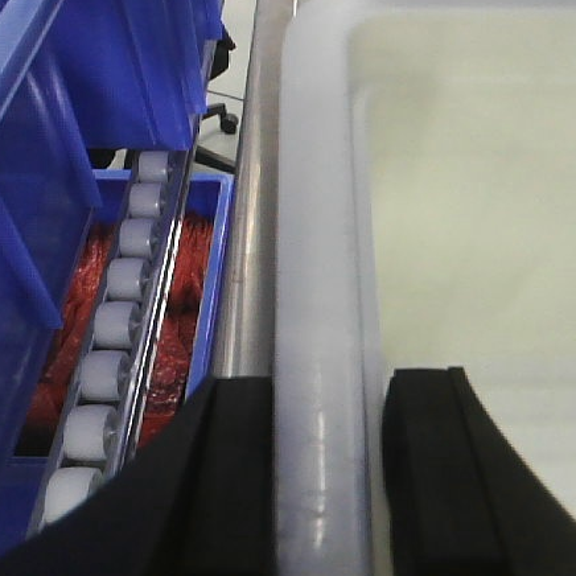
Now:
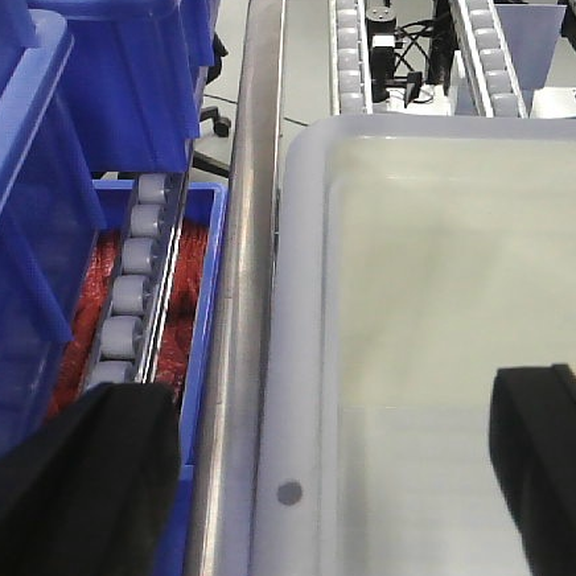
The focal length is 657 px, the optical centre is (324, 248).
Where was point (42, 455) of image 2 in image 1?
on the gripper
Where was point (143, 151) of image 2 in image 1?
[143, 122]
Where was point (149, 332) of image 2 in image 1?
[148, 319]
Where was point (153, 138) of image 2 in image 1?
[155, 111]
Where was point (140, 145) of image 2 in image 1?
[141, 119]
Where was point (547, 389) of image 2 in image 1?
on the gripper
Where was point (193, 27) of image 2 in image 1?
out of view
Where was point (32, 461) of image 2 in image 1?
on the gripper
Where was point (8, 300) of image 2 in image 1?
out of view
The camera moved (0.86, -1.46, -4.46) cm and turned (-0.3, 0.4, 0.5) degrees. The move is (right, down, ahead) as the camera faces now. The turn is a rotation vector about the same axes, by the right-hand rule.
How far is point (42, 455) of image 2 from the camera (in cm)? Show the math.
Match in image 1: it moves with the camera, so can't triangulate
Depth by eye ≈ 8.8 cm
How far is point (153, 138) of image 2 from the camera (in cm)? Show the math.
Match in image 1: (155, 111)
Lens distortion: small
Corrected for the turn = (155, 111) rotated by (0.3, -0.4, -0.5) degrees = (149, 109)
Disparity in y = 109 - 138 = -29 px
Pixels from centre = 109 - 248 = -139 px
Depth = (focal length × move down - pixels from centre × move ahead) / disparity = (657 × (-1.46) - (-139) × (-4.46)) / (-29) = (-959.22 - 619.94) / (-29) = -1579.16 / (-29) = 54.5 cm
